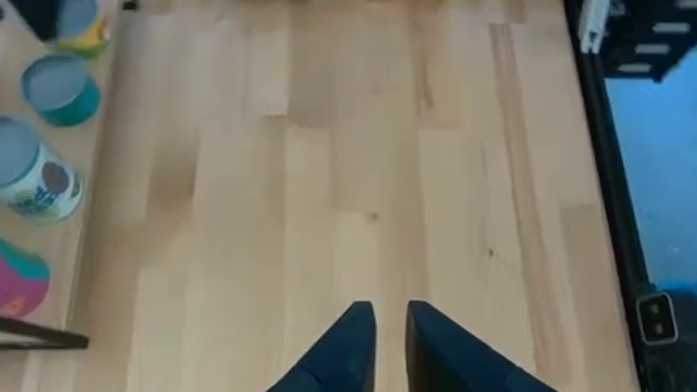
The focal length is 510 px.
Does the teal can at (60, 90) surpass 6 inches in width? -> no
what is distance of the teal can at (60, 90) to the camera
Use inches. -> 18.5 inches
